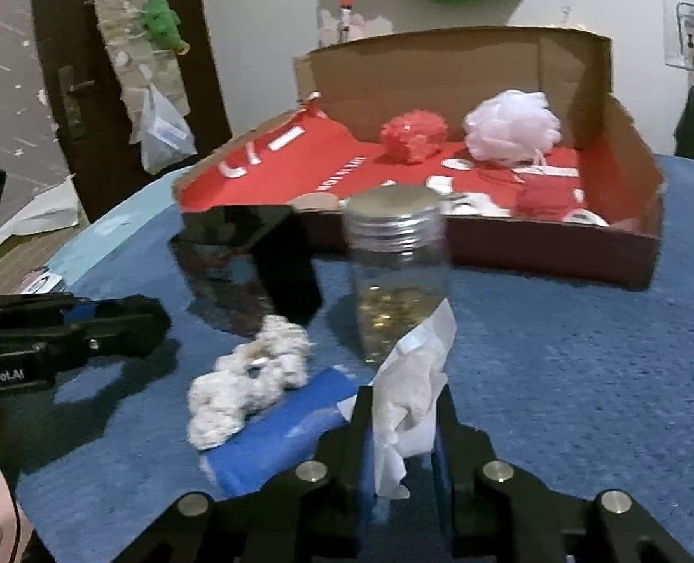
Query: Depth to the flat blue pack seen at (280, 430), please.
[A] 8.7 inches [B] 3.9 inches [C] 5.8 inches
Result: C
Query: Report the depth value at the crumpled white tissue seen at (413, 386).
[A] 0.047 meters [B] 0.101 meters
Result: B
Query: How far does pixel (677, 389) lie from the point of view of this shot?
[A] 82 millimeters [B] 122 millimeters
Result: B
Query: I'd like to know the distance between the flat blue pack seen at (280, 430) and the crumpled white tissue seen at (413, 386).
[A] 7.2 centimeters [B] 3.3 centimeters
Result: A
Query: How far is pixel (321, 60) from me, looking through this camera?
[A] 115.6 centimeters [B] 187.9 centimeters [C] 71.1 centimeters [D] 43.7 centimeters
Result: D
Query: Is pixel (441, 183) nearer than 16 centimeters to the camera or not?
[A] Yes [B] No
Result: B
